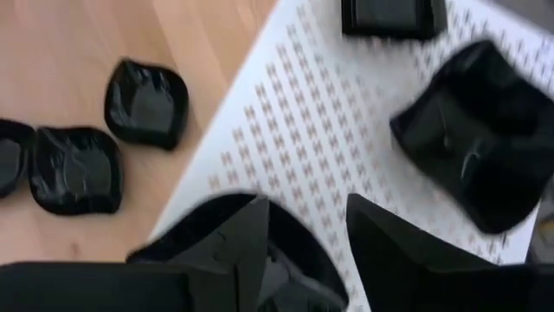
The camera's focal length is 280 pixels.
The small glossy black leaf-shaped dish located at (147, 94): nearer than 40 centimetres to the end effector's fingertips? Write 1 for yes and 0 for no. 1
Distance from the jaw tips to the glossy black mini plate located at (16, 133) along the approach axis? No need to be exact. Roughly 17 centimetres
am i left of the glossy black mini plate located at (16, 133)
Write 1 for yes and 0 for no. 0
